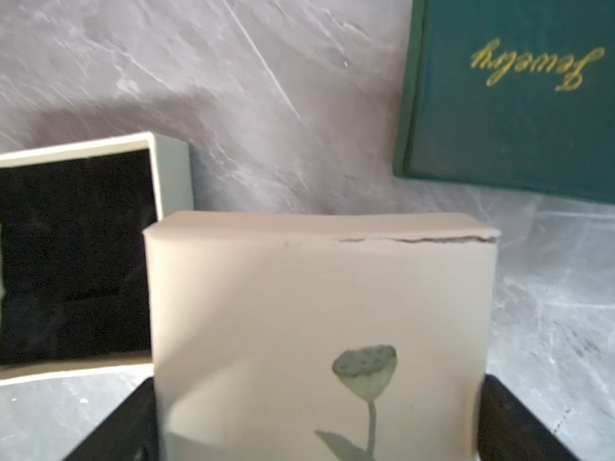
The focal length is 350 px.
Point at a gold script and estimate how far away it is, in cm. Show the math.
Position in the image: (511, 60)
Edges: (472, 60), (582, 70)
Span in the image = √((582 − 472)² + (70 − 60)²) = 110 px
True span ≈ 3.8 cm
Distance = focal length × true span ÷ span in the image = 350 × 3.8 ÷ 110 = 12.1 cm
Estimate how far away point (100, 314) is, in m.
0.143
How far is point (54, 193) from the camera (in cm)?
14.7
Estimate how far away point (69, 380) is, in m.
0.173
